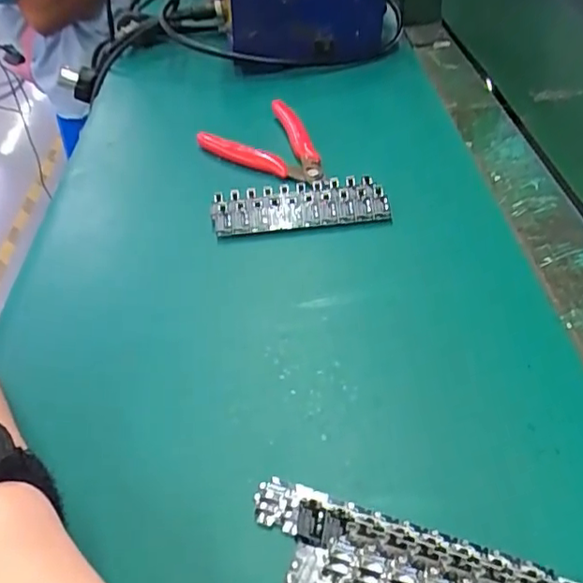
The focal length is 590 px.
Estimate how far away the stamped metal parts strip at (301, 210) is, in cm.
37.8
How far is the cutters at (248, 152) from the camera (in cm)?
43.5
